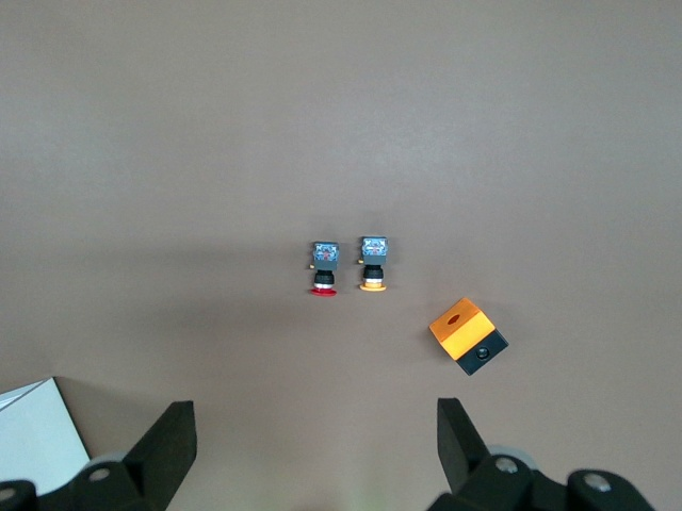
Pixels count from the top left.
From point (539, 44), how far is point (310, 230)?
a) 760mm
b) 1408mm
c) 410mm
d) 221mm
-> c
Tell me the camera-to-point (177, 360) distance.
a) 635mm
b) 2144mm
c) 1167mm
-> a
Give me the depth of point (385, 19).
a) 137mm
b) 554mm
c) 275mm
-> b
